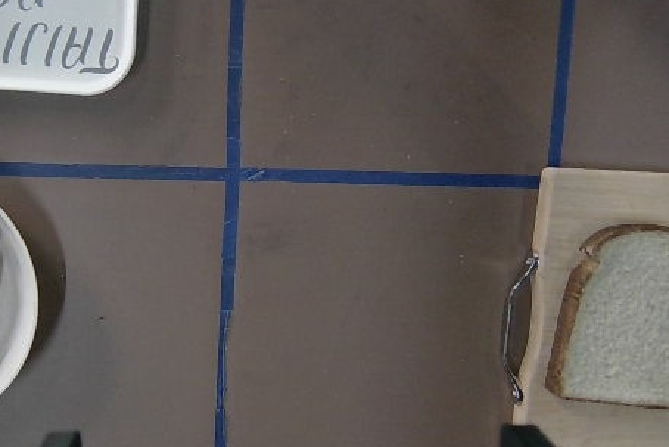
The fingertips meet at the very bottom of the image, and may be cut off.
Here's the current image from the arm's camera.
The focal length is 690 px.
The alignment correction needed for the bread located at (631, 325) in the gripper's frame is 10.8 inches to the right and 2.9 inches down.
